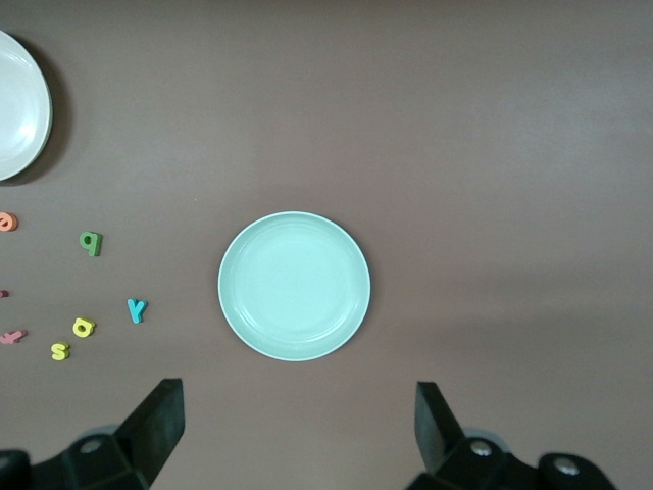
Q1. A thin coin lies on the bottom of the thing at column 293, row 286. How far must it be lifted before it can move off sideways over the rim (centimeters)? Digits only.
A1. 1.9

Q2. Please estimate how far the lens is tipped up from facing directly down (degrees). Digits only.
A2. 7

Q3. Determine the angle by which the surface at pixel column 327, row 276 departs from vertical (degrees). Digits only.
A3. 88

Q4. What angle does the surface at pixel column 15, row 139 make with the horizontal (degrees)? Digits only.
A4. 5

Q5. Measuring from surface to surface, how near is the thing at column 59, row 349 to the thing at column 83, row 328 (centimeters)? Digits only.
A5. 2.3

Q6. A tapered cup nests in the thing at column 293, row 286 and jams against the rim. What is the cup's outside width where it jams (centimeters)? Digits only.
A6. 18.9

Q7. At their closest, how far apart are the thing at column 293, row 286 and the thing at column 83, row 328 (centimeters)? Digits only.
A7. 19.1

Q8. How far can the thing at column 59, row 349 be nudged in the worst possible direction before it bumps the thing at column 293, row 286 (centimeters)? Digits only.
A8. 24.1

